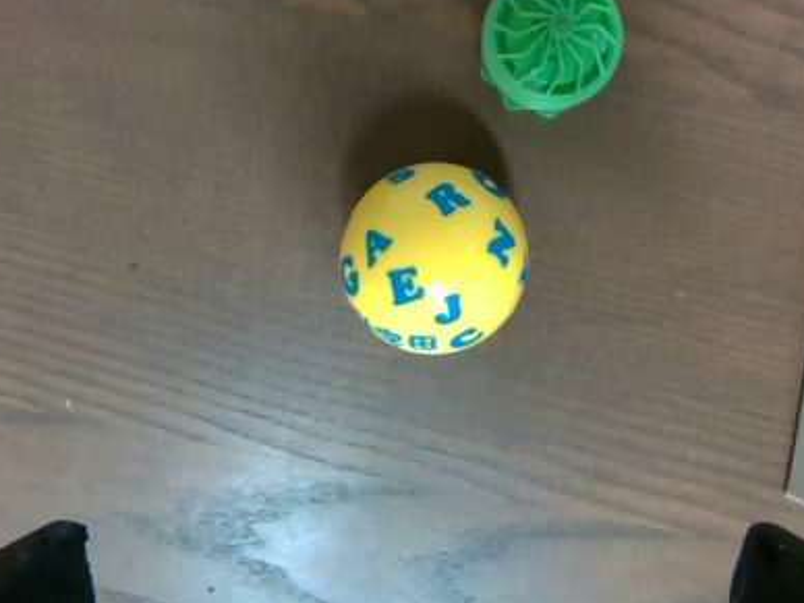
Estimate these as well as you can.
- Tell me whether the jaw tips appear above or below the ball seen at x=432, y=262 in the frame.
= below
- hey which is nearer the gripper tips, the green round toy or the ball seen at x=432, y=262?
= ball
